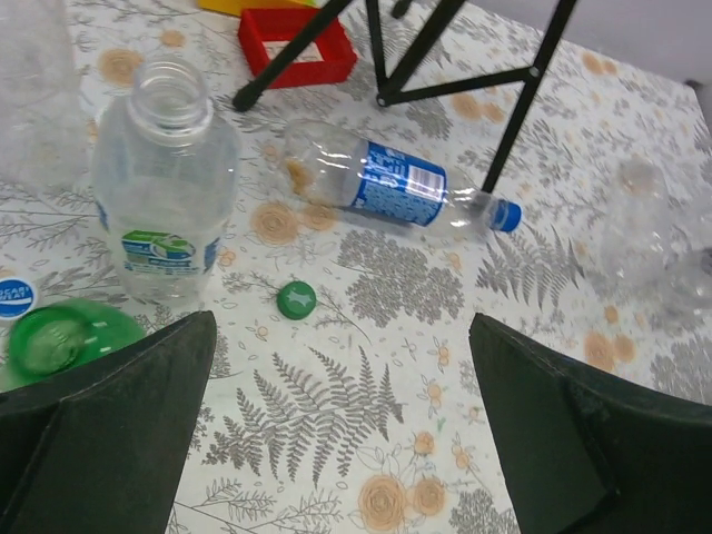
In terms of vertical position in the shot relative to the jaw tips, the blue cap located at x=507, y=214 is further up.
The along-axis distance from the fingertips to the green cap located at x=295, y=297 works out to 0.121 meters.
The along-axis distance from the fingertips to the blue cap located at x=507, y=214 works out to 0.224 meters.
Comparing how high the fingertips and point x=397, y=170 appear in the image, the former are lower.
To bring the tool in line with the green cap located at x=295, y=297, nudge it left.
